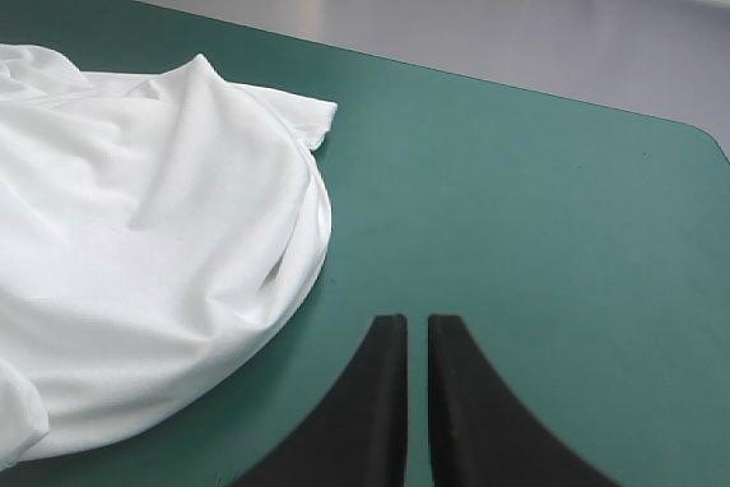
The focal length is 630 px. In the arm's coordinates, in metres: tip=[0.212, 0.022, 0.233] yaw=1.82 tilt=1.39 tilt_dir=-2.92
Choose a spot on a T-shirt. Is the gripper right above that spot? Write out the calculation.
T-shirt: at (140, 249)
Spot straight below the gripper: below the image
Gap right in the image ~ -0.128 m
Gap up in the image ~ 0.198 m
Image right, in the arm's axes = (cos(yaw), sin(yaw)) = (cos(1.82), sin(1.82)) = (-0.247, 0.969)
Image up, in the arm's axes = (-sin(yaw), cos(yaw)) = (-0.969, -0.247)
Move = gap right * image right + gap up * image up = -0.128 * (-0.247, 0.969) + 0.198 * (-0.969, -0.247) = (-0.160, -0.173) m
New position = tip + move = (0.212, 0.022) + (-0.160, -0.173) = (0.052, -0.151) m
Length of the move = sqrt((-0.160)**2 + (-0.173)**2) = 0.236 m
Lined up (within 0.02 m)? 0.236 >= 0.02, so no
